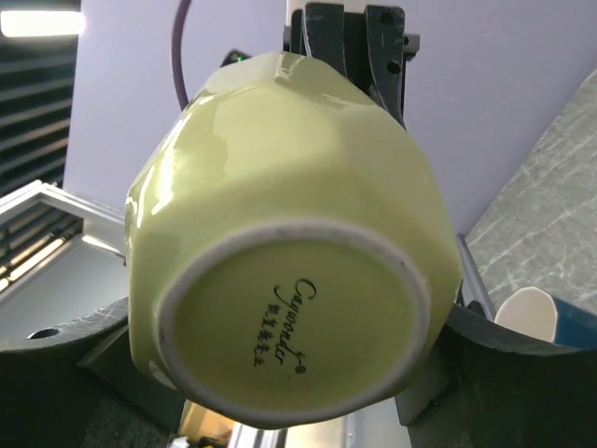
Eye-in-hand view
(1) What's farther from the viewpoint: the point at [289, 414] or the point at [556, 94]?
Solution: point at [556, 94]
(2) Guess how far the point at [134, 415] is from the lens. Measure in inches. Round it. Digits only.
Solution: 3
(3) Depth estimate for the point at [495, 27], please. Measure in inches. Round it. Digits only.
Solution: 23
